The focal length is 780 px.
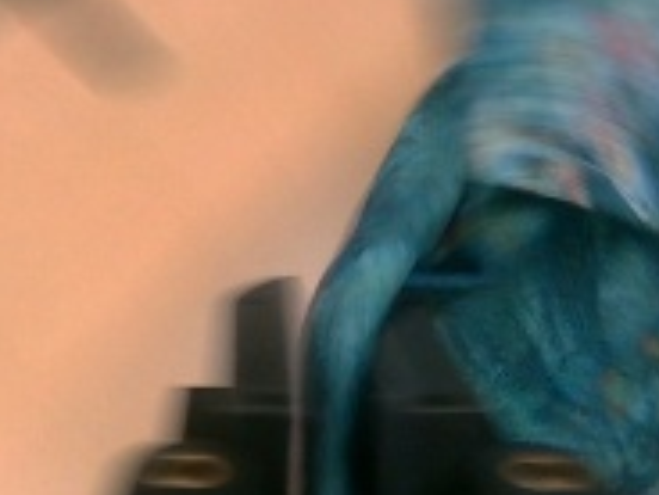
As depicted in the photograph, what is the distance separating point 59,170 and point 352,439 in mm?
271

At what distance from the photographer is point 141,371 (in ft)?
0.853

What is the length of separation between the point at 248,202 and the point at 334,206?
3.4 centimetres

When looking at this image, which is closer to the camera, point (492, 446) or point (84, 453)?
point (492, 446)

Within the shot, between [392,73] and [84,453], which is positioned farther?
[392,73]

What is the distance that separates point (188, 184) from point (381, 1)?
149 mm

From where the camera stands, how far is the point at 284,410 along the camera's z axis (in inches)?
3.24

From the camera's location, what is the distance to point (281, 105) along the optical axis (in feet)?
1.143

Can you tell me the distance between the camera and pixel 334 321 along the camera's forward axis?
10.3cm

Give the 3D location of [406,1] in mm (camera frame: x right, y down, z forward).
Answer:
(37, -121, 396)

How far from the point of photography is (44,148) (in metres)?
0.334

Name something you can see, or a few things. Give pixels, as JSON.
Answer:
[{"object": "shirt", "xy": [642, 209]}]

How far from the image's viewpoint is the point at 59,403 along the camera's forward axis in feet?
0.828

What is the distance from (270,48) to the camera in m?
0.376

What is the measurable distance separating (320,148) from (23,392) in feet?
0.507

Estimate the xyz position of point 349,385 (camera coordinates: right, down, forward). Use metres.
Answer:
(0.002, 0.016, 0.092)

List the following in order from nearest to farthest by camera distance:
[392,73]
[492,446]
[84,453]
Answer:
[492,446] → [84,453] → [392,73]

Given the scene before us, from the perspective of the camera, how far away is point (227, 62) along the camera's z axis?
1.209 feet
